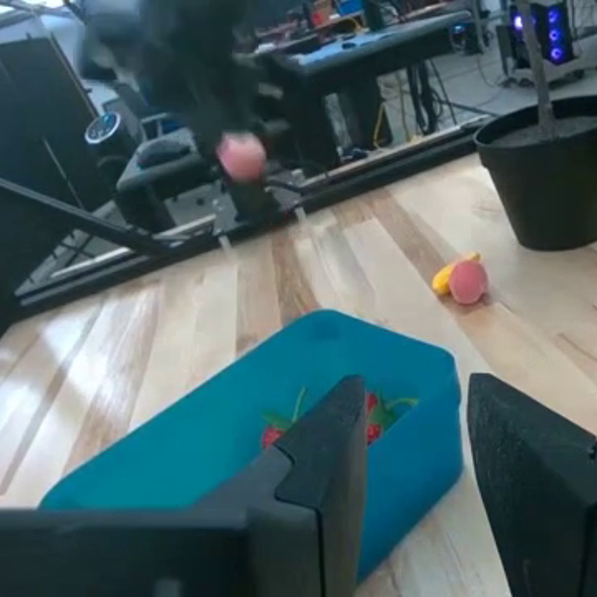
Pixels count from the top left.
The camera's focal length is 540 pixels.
**If a hook dragged the small ball seen at [470, 281] horizontally until it lined up with the picture's centre, would it move right or left?**
Left.

**If the left and right halves of the photo were swapped, would the plant pot seen at [554, 174] end up in the right half?**
No.

